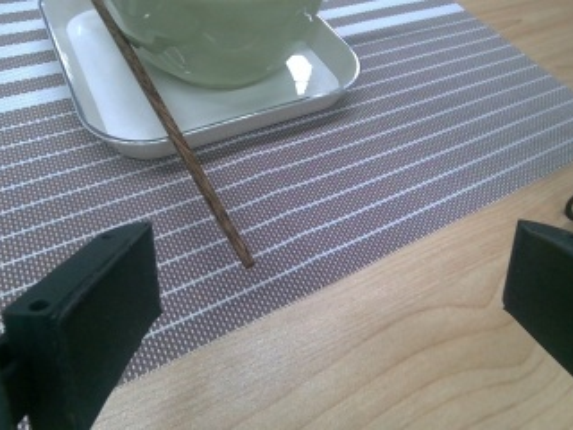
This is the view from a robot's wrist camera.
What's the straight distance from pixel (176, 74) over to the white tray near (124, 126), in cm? 3.8 cm.
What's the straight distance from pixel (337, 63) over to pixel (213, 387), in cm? 19.0 cm.
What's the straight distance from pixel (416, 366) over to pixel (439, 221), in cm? 7.3 cm.
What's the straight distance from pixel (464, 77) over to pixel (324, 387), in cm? 22.2 cm.
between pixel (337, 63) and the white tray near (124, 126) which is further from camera Pixel (337, 63).
